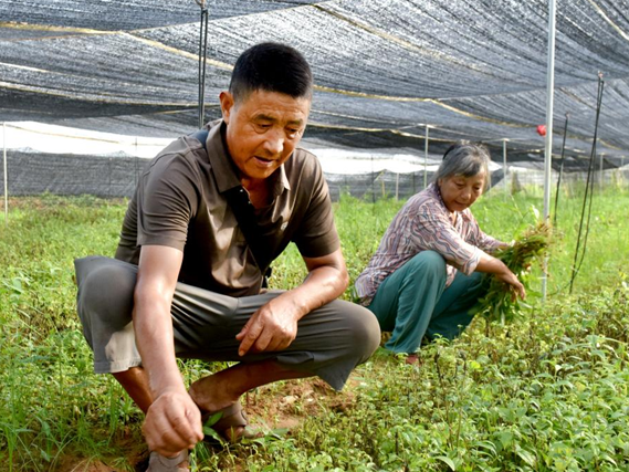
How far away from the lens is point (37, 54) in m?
6.21

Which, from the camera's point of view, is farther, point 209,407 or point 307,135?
point 307,135

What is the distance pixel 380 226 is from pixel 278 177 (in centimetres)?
546

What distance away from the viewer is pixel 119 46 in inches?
238

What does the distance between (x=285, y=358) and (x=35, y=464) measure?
878 mm

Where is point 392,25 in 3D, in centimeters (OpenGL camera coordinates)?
(59, 159, -547)

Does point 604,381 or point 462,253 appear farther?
point 462,253

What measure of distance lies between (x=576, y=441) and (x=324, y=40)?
4.40m

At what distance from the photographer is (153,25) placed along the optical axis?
17.6 feet

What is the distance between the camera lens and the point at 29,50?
6058mm

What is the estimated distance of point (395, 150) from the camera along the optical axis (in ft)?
61.3

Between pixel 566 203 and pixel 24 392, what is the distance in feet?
38.8

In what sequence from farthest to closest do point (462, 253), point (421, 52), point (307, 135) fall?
point (307, 135), point (421, 52), point (462, 253)

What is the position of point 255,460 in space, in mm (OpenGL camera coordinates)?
(-193, -739, -2348)

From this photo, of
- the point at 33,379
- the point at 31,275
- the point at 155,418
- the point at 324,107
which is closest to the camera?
the point at 155,418

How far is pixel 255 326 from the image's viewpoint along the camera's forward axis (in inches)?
87.4

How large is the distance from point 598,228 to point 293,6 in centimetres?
535

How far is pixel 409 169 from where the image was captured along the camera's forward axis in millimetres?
25026

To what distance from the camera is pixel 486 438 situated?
224cm

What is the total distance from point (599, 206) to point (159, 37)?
9182 mm

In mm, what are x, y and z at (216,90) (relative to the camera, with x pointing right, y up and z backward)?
(-1167, 1730, -8572)

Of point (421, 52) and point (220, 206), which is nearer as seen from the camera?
point (220, 206)

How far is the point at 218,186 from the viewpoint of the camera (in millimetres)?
2300
